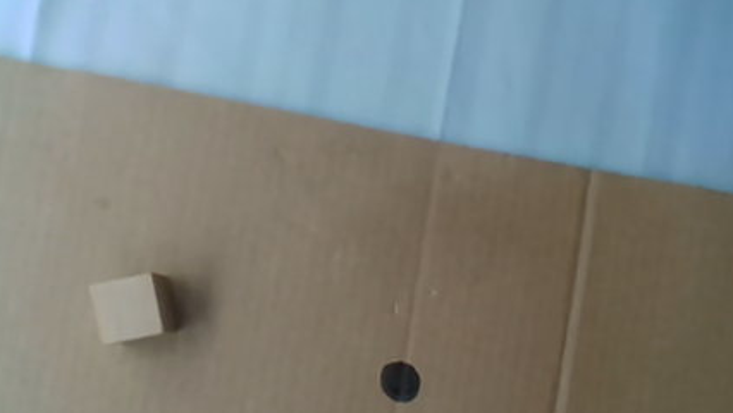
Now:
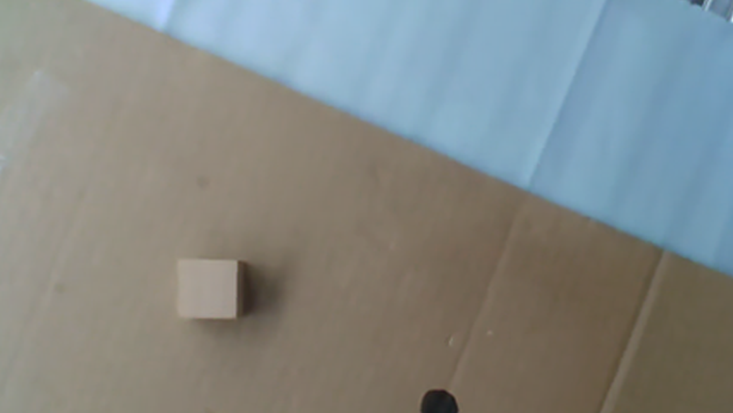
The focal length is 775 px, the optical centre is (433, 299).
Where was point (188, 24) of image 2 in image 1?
[54, 49]
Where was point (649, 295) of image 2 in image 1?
[586, 218]
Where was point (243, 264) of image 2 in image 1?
[160, 276]
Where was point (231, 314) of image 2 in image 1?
[157, 329]
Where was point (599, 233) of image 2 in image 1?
[522, 167]
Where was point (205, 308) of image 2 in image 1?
[129, 329]
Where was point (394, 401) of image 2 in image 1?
[352, 384]
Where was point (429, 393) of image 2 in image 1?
[386, 367]
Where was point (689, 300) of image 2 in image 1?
[628, 215]
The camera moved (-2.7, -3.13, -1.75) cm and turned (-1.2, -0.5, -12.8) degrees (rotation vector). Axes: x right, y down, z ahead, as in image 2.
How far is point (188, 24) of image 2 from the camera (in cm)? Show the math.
Same point in image 1: (54, 49)
Lens distortion: small
Corrected for the turn = (54, 49) rotated by (1.2, 0.5, 12.8) degrees = (126, -46)
Parallax in y = -46 - 24 = -70 px
Pixels from centre = -46 - 299 = -345 px
Depth = (focal length × move down - pixels from centre × move ahead) / parallax = (775 × (-3.13) - (-345) × (-1.75)) / (-70) = (-2425.75 - 603.75) / (-70) = -3029.5 / (-70) = 43.3 cm
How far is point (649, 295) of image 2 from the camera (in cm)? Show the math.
Same point in image 1: (586, 218)
Lens distortion: small
Corrected for the turn = (586, 218) rotated by (1.2, 0.5, 12.8) degrees = (609, 238)
Parallax in y = 238 - 295 = -57 px
Pixels from centre = 238 - 299 = -61 px
Depth = (focal length × move down - pixels from centre × move ahead) / parallax = (775 × (-3.13) - (-61) × (-1.75)) / (-57) = (-2425.75 - 106.75) / (-57) = -2532.5 / (-57) = 44.4 cm
